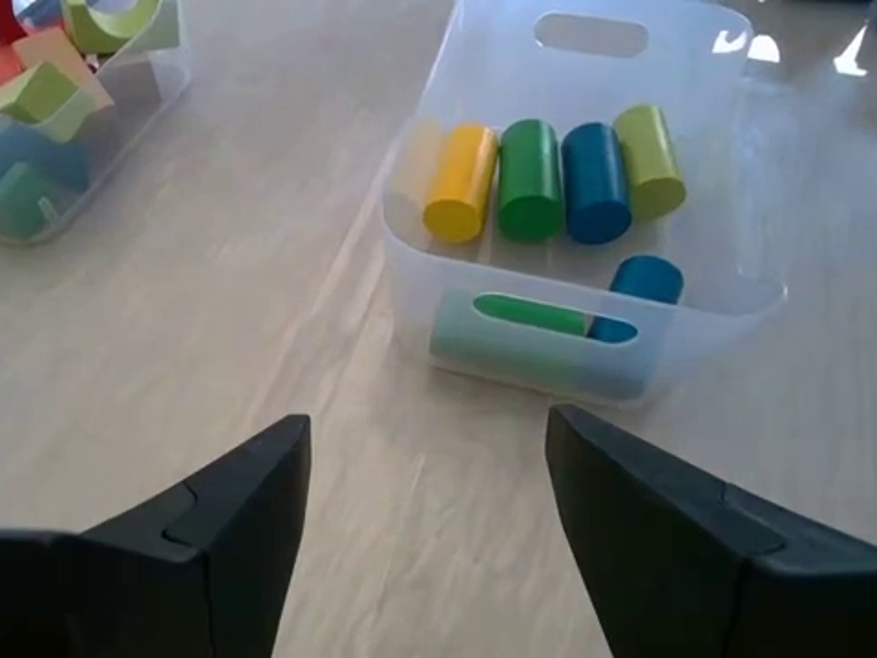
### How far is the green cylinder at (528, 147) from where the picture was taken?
30.0 centimeters

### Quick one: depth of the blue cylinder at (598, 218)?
28.4 centimeters

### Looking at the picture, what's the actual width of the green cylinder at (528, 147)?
2.9 centimeters

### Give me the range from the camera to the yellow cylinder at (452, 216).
28.8 centimeters

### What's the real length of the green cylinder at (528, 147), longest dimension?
6.6 centimeters

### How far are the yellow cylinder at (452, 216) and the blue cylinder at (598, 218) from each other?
7.0 centimeters

